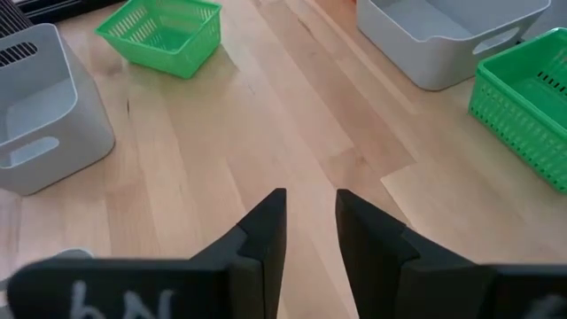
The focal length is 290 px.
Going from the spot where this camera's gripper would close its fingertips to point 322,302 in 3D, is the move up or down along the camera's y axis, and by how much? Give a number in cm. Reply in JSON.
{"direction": "down", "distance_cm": 10.1}

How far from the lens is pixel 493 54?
0.324 metres

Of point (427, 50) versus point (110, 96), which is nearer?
point (427, 50)

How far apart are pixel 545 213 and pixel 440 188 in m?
0.091

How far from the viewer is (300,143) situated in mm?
331

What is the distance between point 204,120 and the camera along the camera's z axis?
36.3 cm

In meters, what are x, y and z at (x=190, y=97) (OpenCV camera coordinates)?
(-0.124, -0.084, 0.388)

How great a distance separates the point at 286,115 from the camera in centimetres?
35.6

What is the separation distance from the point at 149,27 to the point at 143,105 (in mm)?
157

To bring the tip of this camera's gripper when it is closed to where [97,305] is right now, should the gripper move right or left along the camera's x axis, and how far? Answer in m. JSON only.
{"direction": "left", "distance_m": 0.034}

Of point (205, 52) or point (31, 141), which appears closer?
point (31, 141)

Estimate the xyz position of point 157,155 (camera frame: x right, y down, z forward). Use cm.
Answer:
(-14.9, -0.5, 34.0)

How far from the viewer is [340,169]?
0.309 m

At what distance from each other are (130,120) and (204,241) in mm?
205

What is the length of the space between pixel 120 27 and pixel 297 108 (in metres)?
0.296

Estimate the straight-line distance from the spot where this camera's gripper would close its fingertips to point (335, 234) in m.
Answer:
0.175

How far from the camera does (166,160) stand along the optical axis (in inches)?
13.19

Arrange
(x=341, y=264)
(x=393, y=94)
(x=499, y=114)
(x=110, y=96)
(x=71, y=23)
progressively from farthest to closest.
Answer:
1. (x=71, y=23)
2. (x=110, y=96)
3. (x=393, y=94)
4. (x=499, y=114)
5. (x=341, y=264)

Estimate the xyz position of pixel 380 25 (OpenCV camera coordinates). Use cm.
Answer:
(12.8, -17.7, 37.6)

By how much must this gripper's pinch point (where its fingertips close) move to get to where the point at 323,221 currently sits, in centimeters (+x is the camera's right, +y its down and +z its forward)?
(2.9, 4.1, 17.0)

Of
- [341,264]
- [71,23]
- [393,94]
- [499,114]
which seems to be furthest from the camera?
[71,23]

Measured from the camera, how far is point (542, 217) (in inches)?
10.40

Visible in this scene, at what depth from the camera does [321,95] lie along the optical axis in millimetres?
370

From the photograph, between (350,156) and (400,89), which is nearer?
(350,156)

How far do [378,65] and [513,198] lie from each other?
8.76 inches

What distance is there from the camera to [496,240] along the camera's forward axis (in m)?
0.256

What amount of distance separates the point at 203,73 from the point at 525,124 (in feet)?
1.263
